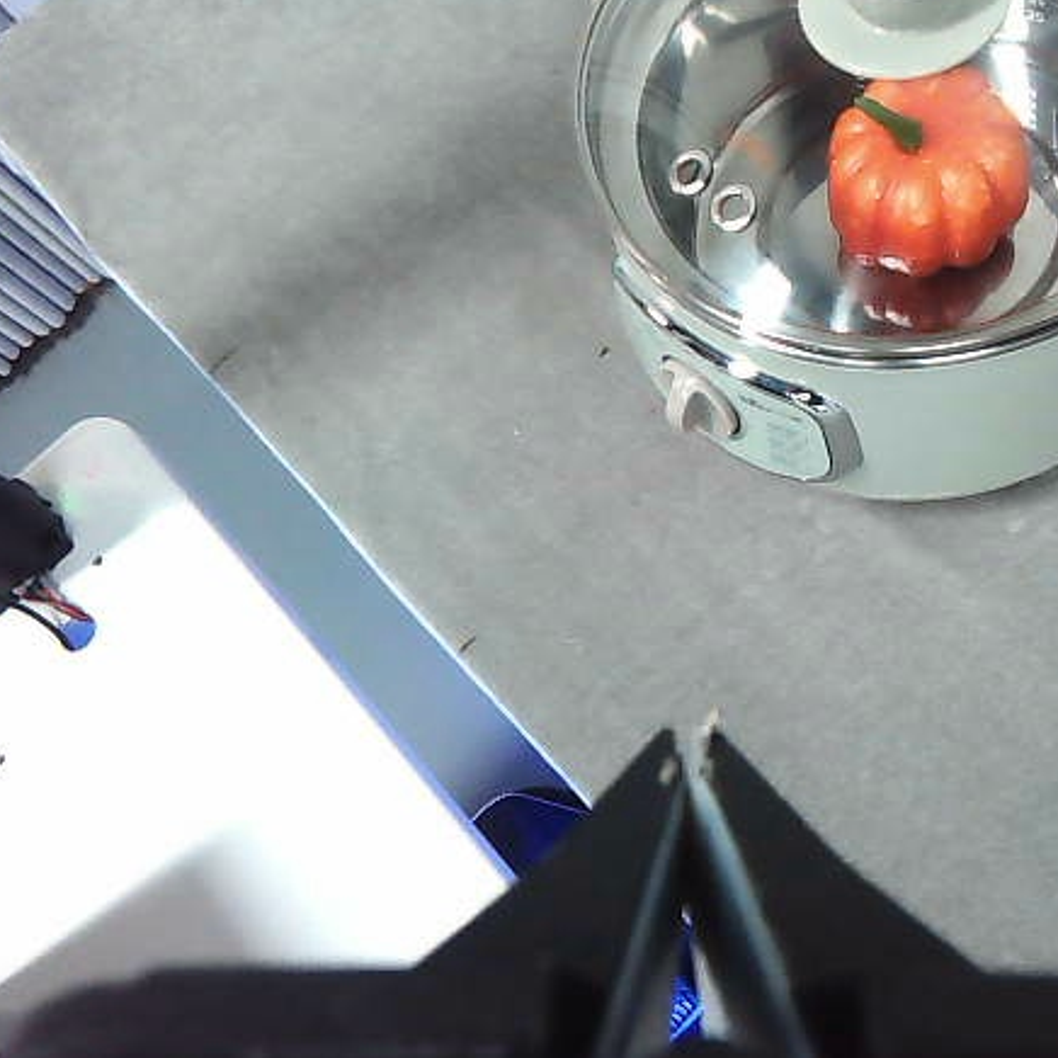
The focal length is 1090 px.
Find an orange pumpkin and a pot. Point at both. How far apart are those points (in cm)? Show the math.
Orange pumpkin: pixel (930, 171), depth: about 41.3 cm
Pot: pixel (850, 379), depth: about 36.9 cm
Offset in the image plane: about 9.2 cm
Depth offset = 41.3 - 36.9 = 4.4 cm
Total distance = sqrt(offset in the image plane^2 + depth offset^2) = sqrt(9.2^2 + 4.4^2) = 10.2 cm
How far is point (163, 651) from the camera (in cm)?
52.3
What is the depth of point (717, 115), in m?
0.487
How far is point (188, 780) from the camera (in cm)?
49.8
